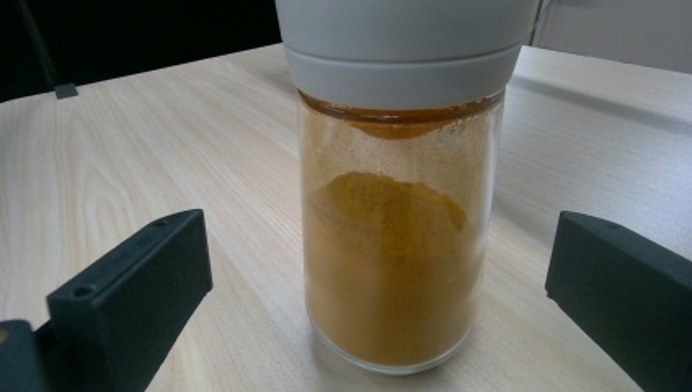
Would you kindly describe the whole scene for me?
A clear glass jar with a pale grey lid stands upright, partly filled with a yellowish-brown powder. It is on a light wood-grain table, between two dark gripper fingers at the left and right. The background is black at the upper left and greyish at the upper right.

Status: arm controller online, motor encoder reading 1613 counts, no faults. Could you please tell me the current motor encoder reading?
1613 counts.

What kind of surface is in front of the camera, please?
A light wood-grain tabletop.

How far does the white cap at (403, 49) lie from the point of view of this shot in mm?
73 millimetres.

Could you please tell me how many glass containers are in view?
There is one glass container in view.

